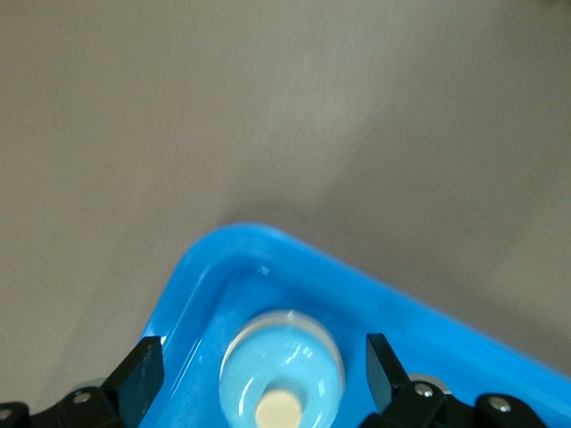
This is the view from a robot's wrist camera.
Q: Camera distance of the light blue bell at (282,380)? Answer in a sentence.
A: The camera is 15.0 centimeters from the light blue bell at (282,380).
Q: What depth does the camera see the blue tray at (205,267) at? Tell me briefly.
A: Looks like 15.8 centimeters.
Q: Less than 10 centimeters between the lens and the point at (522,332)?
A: no
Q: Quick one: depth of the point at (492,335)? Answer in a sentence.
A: It's about 18.9 centimeters away.
